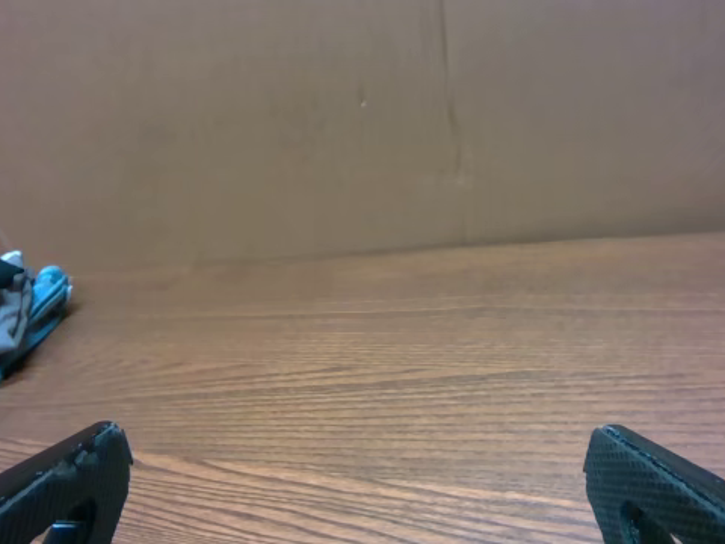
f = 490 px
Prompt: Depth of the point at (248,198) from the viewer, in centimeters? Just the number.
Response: 68.2

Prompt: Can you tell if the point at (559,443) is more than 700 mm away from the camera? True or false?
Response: false

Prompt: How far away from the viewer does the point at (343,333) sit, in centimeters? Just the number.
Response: 50.3

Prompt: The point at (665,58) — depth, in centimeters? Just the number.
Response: 48.2

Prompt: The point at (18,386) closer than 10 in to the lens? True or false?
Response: false

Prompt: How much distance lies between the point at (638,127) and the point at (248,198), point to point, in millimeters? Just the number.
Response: 483

